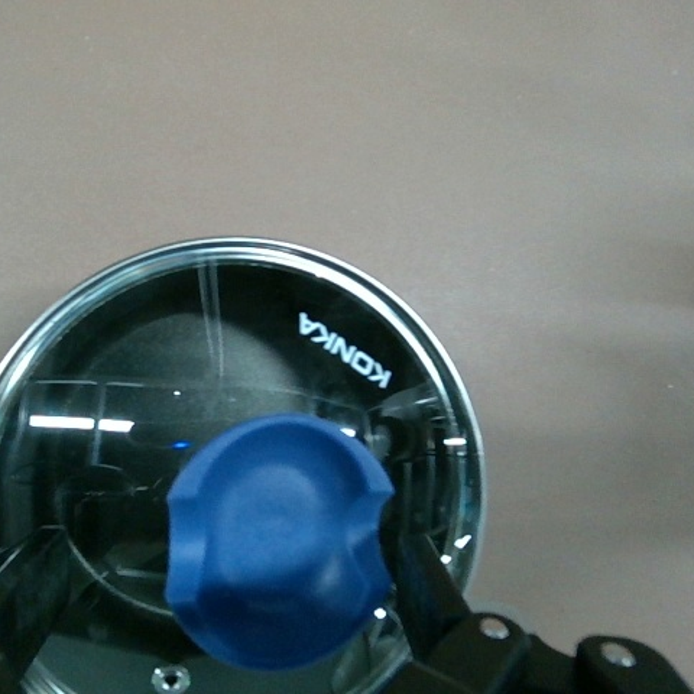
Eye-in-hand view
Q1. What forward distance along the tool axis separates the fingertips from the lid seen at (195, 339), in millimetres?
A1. It's 41 mm.

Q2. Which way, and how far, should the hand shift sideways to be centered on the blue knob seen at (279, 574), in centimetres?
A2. 1.3 cm to the right, roughly.

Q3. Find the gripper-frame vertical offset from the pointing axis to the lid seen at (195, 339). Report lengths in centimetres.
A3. Go 6.4 cm up.

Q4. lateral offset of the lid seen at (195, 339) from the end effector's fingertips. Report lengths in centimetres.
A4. Approximately 1.6 cm to the left.

